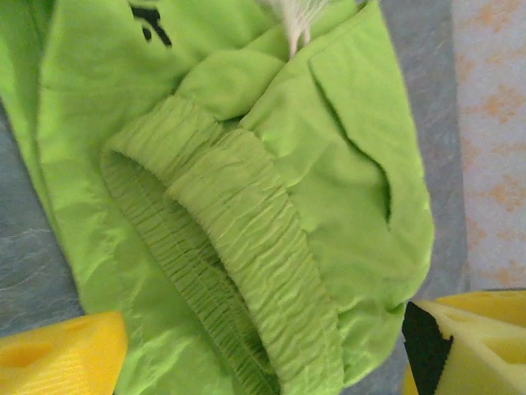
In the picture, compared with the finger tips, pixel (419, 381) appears lower.
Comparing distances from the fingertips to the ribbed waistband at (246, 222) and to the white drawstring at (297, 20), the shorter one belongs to the ribbed waistband.
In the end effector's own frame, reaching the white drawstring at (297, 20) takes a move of 21 mm right, 85 mm up and 169 mm forward.
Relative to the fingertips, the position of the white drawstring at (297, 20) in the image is higher.
